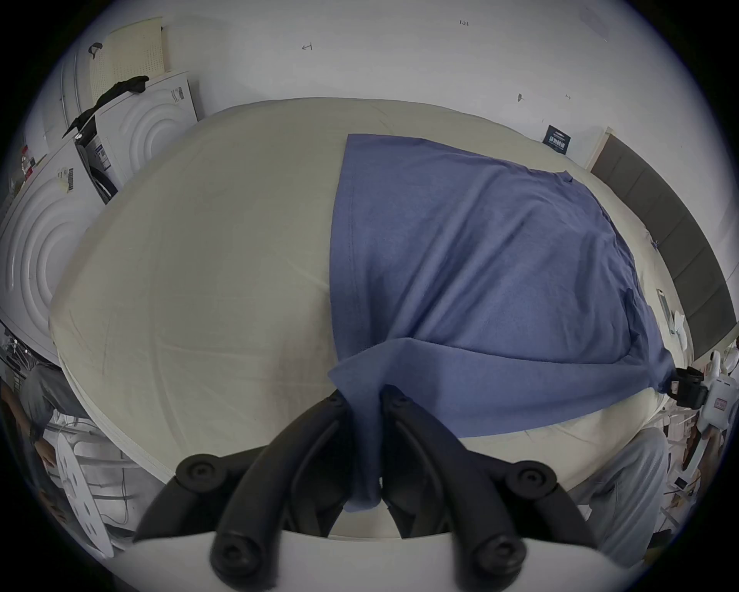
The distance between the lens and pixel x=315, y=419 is 76 mm.
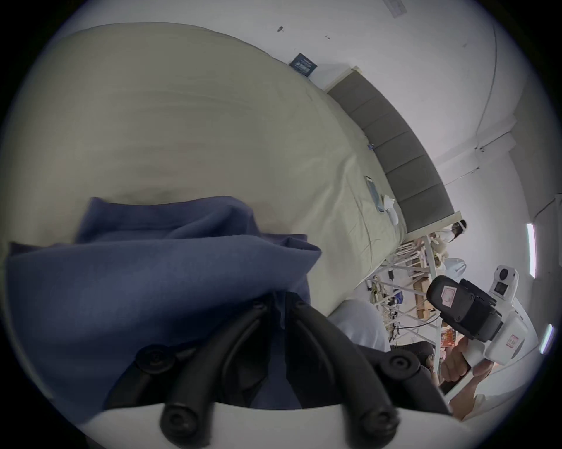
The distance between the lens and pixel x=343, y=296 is 211 mm.
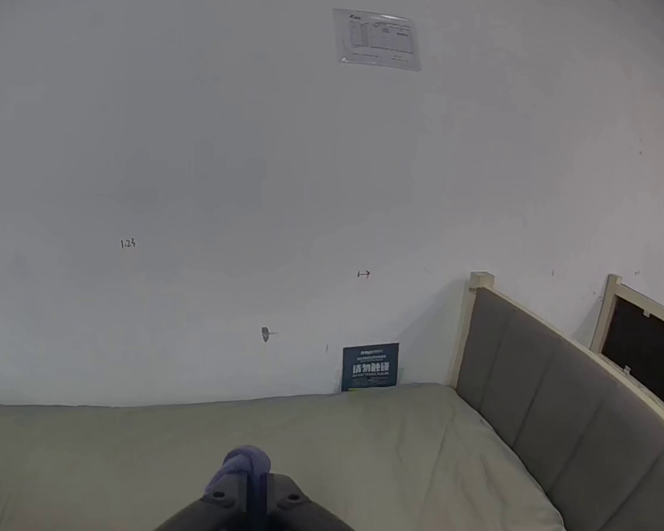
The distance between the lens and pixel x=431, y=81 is 823 mm.
